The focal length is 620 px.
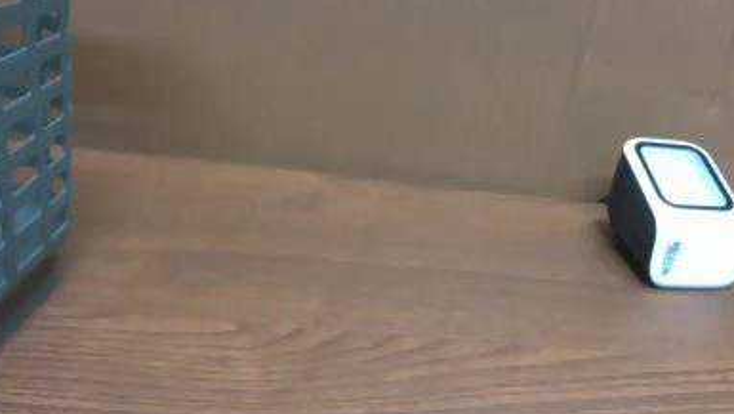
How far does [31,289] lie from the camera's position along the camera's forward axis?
41.0cm

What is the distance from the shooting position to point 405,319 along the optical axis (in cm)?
42.3

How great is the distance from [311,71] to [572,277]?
1.003 feet

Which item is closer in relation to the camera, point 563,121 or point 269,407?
point 269,407

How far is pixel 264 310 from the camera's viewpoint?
0.42 metres

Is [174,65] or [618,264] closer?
[618,264]

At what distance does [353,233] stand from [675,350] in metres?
0.27

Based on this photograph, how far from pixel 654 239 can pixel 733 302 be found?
0.305 ft

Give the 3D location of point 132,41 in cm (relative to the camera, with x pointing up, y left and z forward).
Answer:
(14.8, 20.8, 59.9)

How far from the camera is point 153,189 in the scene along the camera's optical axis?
1.871 ft

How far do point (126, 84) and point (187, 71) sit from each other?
0.06 meters

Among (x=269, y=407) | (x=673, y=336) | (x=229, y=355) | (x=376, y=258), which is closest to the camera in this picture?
(x=269, y=407)

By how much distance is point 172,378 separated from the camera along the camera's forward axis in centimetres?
35.7

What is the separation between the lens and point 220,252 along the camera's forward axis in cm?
48.3

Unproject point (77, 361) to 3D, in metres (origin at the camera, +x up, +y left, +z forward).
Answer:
(-0.088, 0.161, 0.365)

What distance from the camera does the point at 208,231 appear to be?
51.2cm

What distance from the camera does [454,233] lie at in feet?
1.78

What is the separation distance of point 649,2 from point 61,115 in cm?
47.9

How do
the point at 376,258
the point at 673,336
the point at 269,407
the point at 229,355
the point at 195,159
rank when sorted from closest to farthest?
the point at 269,407 → the point at 229,355 → the point at 673,336 → the point at 376,258 → the point at 195,159

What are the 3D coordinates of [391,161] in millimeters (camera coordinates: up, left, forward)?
(46, -27, 633)

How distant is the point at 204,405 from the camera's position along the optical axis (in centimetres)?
34.0

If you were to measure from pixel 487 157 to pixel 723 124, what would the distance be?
24.2cm

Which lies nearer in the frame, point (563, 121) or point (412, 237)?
point (412, 237)
